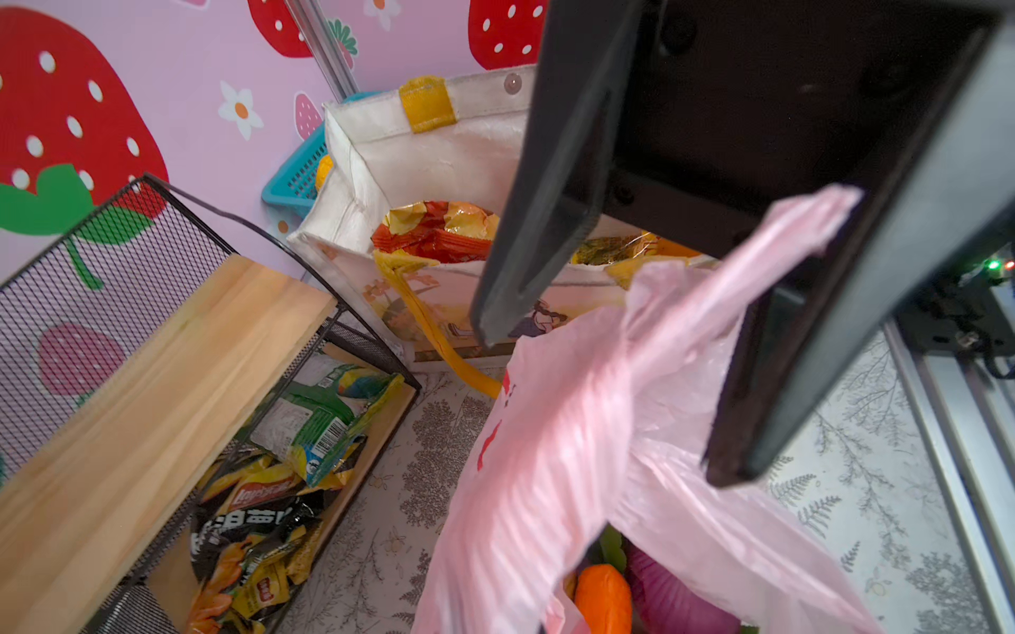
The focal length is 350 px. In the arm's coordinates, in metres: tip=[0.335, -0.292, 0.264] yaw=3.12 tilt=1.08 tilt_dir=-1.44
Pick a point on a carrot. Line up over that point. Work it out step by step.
Carrot: pixel (604, 590)
Spot straight below the gripper: (540, 557)
Error right in the picture ≈ 0.025 m
Error up in the picture ≈ -0.013 m
Picture right, in the arm's axes = (cos(yaw), sin(yaw)) = (cos(3.12), sin(3.12)) = (-1.000, 0.022)
Picture up, in the arm's axes = (-sin(yaw), cos(yaw)) = (-0.022, -1.000)
Move = error right × picture right + error up × picture up = 0.025 × (-1.000, 0.022) + (-0.013) × (-0.022, -1.000) = (-0.025, 0.014) m
Goal = tip + move = (0.335, -0.292) + (-0.025, 0.014) = (0.310, -0.278) m
Length of the move = √((-0.025)² + 0.014²) = 0.029 m
Lined up before the move (within 0.02 m)? 0.029 ≥ 0.02, so no
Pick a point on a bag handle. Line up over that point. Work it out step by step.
Bag handle: pixel (396, 262)
Spot straight below the gripper: (540, 557)
Error right in the picture ≈ -0.068 m
Error up in the picture ≈ 0.146 m
Picture right, in the arm's axes = (cos(yaw), sin(yaw)) = (cos(3.12), sin(3.12)) = (-1.000, 0.022)
Picture up, in the arm's axes = (-sin(yaw), cos(yaw)) = (-0.022, -1.000)
Move = error right × picture right + error up × picture up = -0.068 × (-1.000, 0.022) + 0.146 × (-0.022, -1.000) = (0.065, -0.147) m
Goal = tip + move = (0.335, -0.292) + (0.065, -0.147) = (0.400, -0.439) m
Length of the move = √(0.065² + (-0.147)²) = 0.161 m
Lined up before the move (within 0.02 m)? 0.161 ≥ 0.02, so no
